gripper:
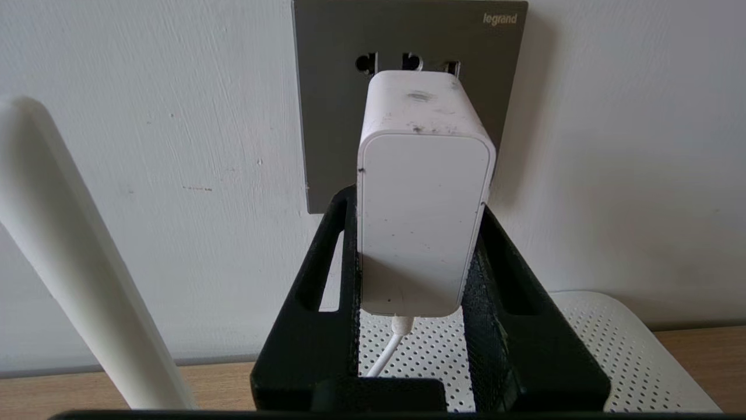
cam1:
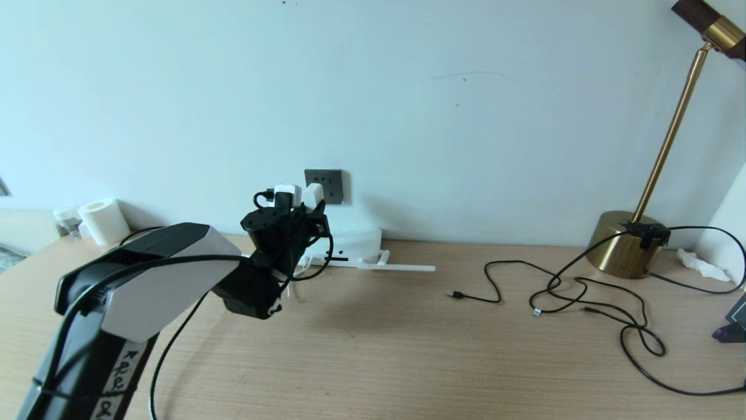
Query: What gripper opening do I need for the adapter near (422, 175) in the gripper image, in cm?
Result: Probably around 3.0 cm.
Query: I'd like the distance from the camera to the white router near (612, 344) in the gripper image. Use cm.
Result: Around 21.2 cm.
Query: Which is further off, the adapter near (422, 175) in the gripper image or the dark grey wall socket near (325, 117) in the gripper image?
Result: The dark grey wall socket, I'd say.
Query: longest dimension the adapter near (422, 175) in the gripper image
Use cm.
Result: Roughly 7.1 cm at its longest.
